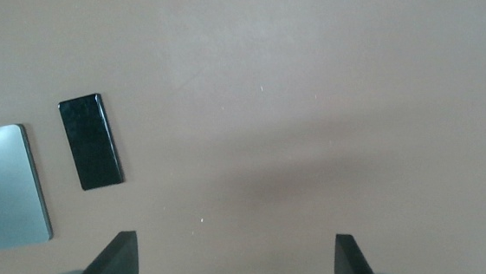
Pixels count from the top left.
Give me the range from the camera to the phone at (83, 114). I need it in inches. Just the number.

22.1

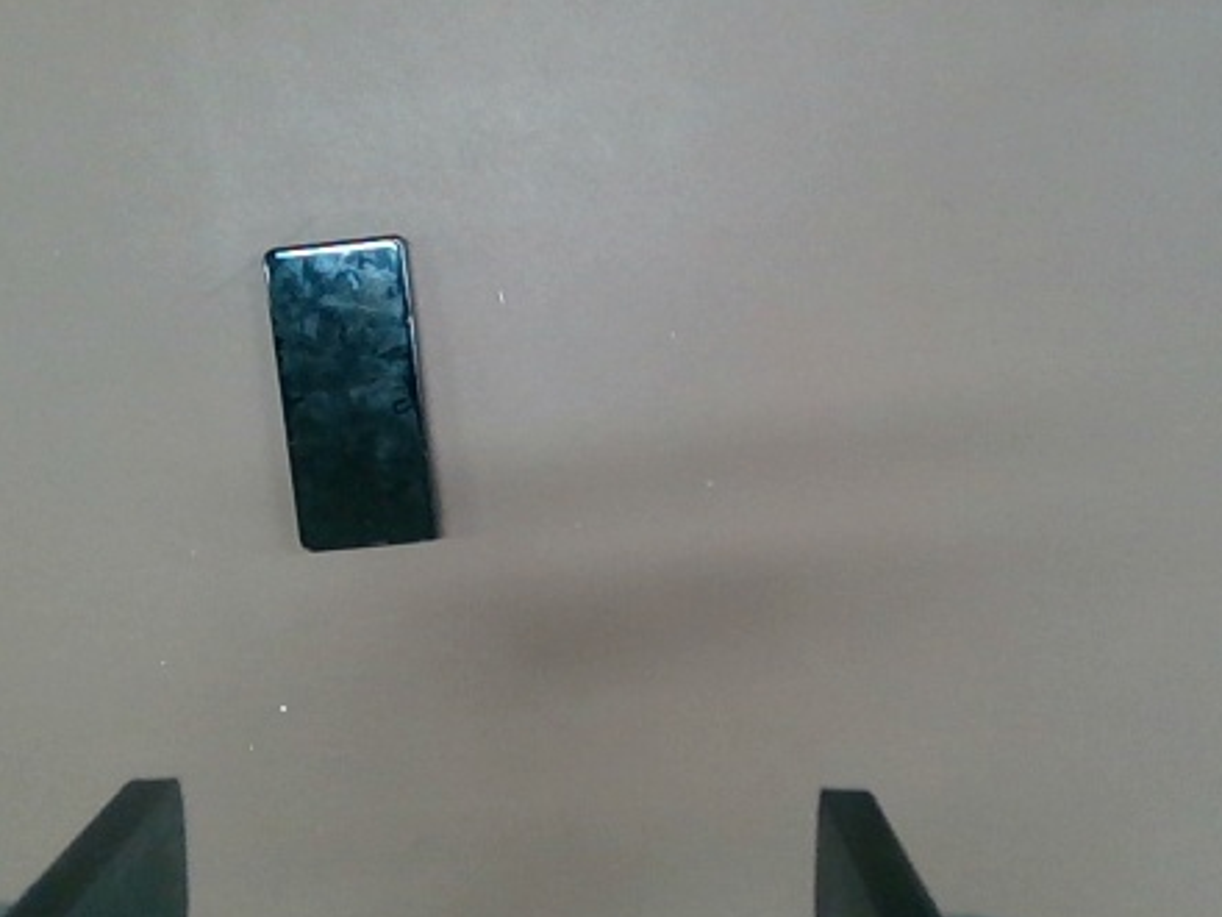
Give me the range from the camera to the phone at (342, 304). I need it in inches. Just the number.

21.5

